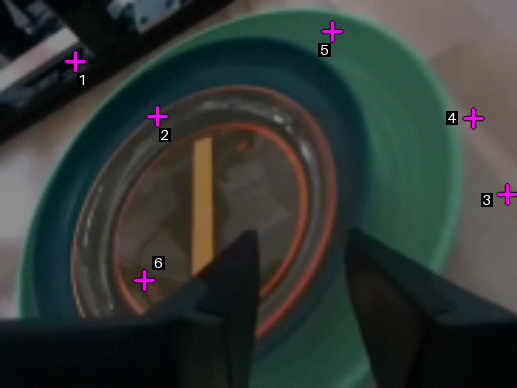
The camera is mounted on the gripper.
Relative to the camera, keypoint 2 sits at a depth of 0.231m.
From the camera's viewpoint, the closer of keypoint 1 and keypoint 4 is keypoint 4.
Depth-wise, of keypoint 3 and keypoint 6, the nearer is keypoint 3.
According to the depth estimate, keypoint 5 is 0.201m from the camera.
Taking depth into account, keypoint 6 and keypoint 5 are 0.175m apart.
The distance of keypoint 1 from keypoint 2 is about 0.223m.
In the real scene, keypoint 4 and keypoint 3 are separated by 0.046m, point to point.
